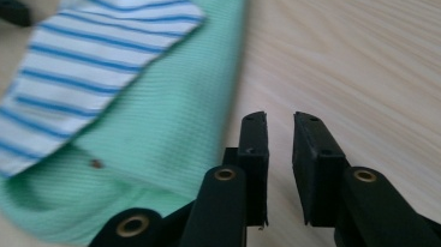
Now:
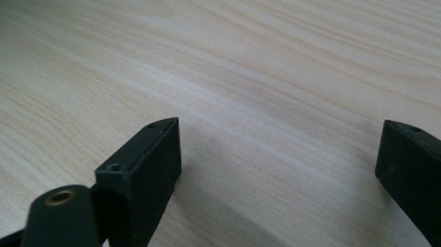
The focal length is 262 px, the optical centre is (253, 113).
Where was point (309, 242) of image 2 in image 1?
out of view
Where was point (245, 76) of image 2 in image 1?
[392, 118]
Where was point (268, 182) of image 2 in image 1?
hidden
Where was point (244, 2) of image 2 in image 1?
[388, 46]
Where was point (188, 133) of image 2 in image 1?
hidden
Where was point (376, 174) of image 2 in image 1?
on the gripper
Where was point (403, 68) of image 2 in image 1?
out of view
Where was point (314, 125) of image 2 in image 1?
out of view
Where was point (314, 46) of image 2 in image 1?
out of view
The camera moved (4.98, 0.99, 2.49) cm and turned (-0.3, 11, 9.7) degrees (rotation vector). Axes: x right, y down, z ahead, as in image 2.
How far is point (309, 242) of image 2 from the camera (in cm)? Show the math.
Same point in image 1: out of view, so can't triangulate
Depth by eye ≈ 9.1 cm
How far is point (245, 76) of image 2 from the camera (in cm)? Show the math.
Same point in image 1: (392, 118)
Lens distortion: small
With the camera's turn undone = (392, 118) rotated by (0.3, -11, -9.7) degrees = (332, 99)
Disparity in x = 332 − 245 = 87 px
Pixels from centre = 332 − 253 = 79 px
Depth = (focal length × move right − pixels from centre × move ahead) / disparity = (262 × 4.98 − 79 × 2.49) / 87 = (1304.76 − 196.71) / 87 = 1108.05 / 87 = 12.7 cm
